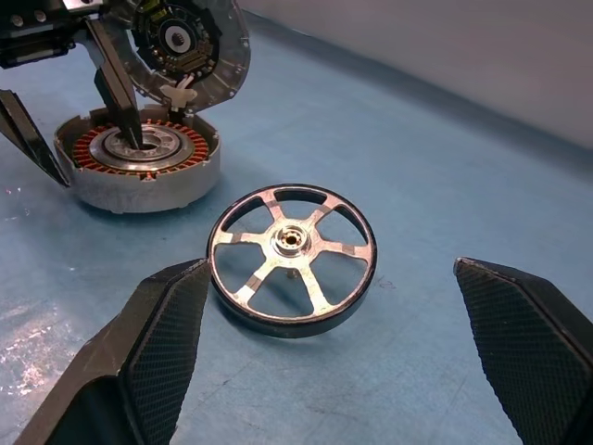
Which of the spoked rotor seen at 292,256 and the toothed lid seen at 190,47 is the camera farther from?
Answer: the toothed lid
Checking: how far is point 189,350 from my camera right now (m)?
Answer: approx. 0.087 meters
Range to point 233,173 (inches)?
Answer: approx. 10.7 inches
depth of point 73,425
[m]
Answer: approx. 0.056 meters
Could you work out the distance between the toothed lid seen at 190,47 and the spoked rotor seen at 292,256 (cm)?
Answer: approx. 15.3 centimeters
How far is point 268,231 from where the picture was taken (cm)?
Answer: approx. 19.0 centimeters
